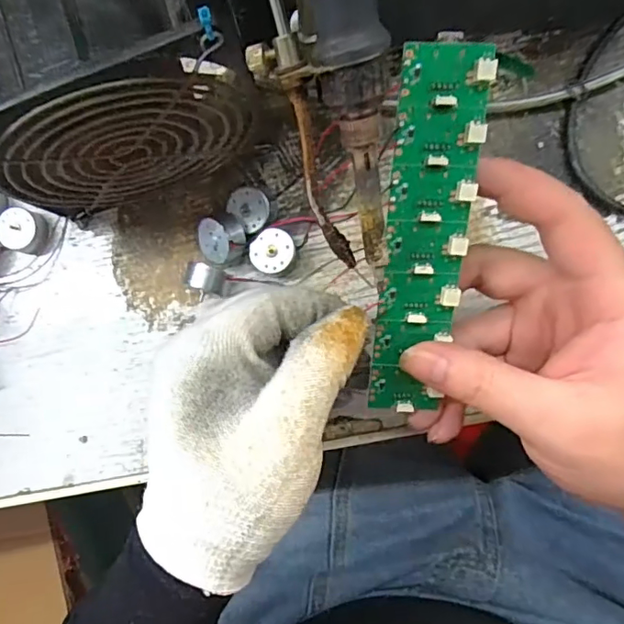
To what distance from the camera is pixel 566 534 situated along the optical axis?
0.396 metres

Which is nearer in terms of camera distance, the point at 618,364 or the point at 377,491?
the point at 618,364

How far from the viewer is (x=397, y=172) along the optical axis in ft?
0.667

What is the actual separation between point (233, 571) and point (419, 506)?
24.6cm

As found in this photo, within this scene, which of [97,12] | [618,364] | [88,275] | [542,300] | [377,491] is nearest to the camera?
[97,12]

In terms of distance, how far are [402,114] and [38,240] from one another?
208 mm

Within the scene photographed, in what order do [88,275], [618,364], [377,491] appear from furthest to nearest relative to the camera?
[377,491] > [88,275] > [618,364]

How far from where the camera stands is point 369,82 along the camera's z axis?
0.523 feet

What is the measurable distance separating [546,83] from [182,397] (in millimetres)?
237

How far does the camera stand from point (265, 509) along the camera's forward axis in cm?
18.4

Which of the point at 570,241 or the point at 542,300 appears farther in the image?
the point at 542,300

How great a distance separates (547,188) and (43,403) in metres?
0.269

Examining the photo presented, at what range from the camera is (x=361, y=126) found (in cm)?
16.9

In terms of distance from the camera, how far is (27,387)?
287 mm

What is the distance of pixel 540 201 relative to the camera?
201 millimetres

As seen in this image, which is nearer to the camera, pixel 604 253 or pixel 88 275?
pixel 604 253

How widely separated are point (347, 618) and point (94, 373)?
10.36 inches

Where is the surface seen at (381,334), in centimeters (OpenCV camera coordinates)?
(2.8, 1.0, 22.0)

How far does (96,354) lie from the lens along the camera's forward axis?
0.285m

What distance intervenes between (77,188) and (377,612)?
0.362m

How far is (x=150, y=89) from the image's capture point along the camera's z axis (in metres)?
0.187

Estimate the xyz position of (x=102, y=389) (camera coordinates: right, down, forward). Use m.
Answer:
(-0.119, 0.044, 0.284)

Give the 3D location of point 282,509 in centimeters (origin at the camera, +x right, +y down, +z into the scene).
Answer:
(-1.1, 7.2, 18.7)
